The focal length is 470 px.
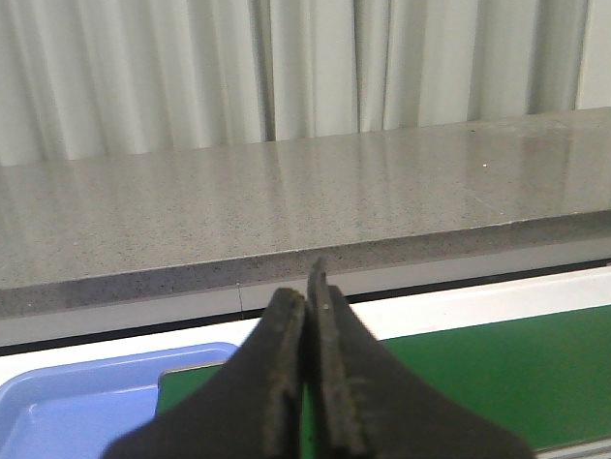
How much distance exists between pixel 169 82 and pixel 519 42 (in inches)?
33.67

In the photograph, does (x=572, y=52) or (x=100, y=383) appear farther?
(x=572, y=52)

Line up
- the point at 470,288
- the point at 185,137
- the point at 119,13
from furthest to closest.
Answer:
the point at 185,137
the point at 119,13
the point at 470,288

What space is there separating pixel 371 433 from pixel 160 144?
1162mm

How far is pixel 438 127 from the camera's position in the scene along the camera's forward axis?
1.176 meters

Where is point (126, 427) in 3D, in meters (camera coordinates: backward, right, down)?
(-0.488, -0.179, 0.197)

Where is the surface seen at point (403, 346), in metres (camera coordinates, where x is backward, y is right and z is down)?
(-0.469, 0.095, 0.113)

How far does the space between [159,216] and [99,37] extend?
1.678 ft

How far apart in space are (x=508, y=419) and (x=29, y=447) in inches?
17.33

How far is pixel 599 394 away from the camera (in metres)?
0.389

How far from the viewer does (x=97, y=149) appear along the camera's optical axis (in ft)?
3.704

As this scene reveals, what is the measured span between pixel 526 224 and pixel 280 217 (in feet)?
1.132

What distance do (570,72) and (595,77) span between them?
7.3 centimetres

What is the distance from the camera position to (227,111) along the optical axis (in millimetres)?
1139

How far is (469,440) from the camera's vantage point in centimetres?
6.2

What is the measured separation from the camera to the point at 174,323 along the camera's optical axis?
2.112 feet

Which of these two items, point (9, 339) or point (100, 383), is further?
point (9, 339)

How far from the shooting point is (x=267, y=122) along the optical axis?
116.5 cm

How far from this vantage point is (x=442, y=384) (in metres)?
0.418

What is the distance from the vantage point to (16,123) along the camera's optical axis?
3.517ft

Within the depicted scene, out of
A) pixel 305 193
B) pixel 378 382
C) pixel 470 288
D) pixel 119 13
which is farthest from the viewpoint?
pixel 119 13

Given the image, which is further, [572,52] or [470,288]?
[572,52]

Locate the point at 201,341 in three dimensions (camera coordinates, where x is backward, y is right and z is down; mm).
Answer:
(-610, -131, 141)
